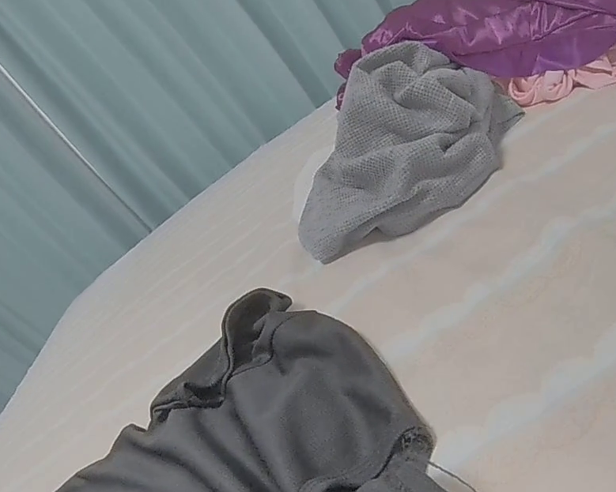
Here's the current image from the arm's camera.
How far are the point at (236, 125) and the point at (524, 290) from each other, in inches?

56 inches

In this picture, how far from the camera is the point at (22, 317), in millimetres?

1735 millimetres

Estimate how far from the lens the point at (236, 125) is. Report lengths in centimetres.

151 centimetres

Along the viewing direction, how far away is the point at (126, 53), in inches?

54 inches

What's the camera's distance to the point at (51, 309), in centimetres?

173 centimetres

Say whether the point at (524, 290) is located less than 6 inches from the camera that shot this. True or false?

false

